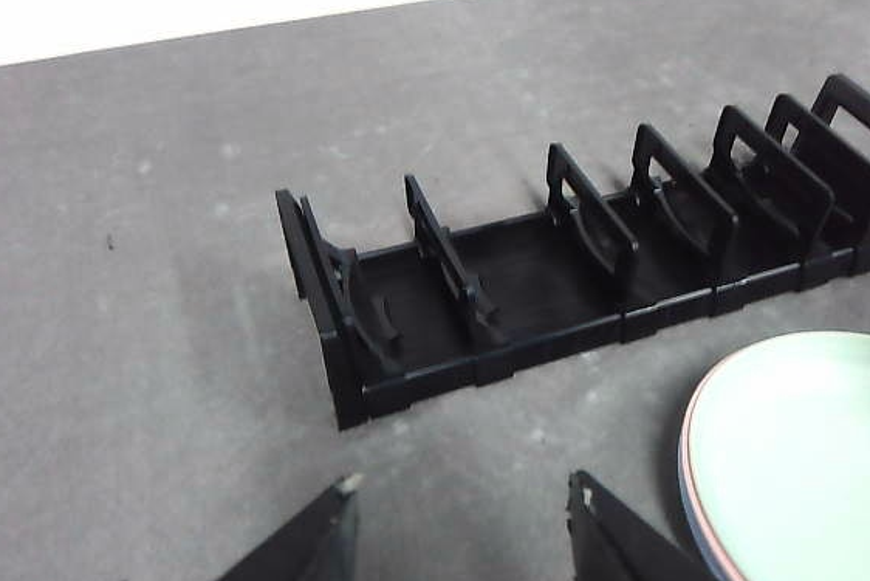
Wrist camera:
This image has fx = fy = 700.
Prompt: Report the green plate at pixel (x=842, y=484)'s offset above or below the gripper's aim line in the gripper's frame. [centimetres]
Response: down: 14 centimetres

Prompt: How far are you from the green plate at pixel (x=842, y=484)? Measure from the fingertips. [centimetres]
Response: 32 centimetres

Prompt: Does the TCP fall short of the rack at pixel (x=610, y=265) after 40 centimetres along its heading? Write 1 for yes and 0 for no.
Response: 0

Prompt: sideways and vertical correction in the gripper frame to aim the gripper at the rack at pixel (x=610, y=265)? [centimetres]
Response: right: 9 centimetres and down: 4 centimetres

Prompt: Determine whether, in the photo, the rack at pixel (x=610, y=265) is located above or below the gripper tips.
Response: above

